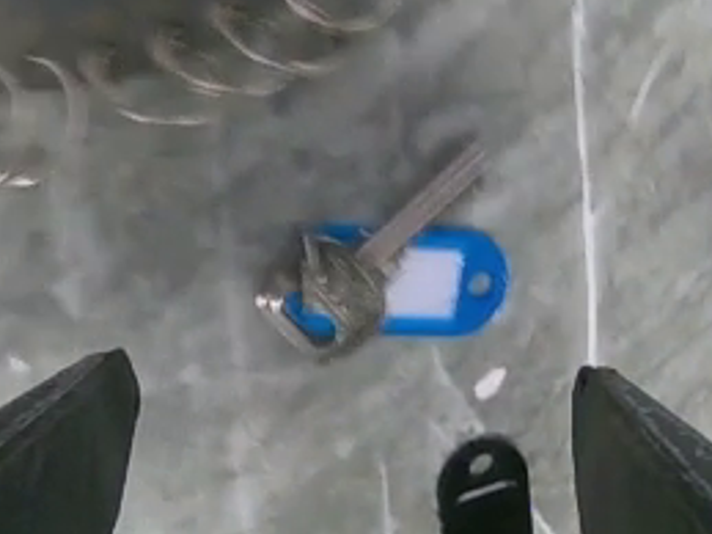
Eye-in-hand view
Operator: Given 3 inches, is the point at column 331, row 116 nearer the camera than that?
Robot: no
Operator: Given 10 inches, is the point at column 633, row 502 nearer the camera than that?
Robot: yes
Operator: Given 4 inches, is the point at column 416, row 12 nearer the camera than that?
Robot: no
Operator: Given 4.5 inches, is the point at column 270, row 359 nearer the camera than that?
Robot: no
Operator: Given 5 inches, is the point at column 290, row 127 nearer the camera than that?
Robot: no
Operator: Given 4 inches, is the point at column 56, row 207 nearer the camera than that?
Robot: no
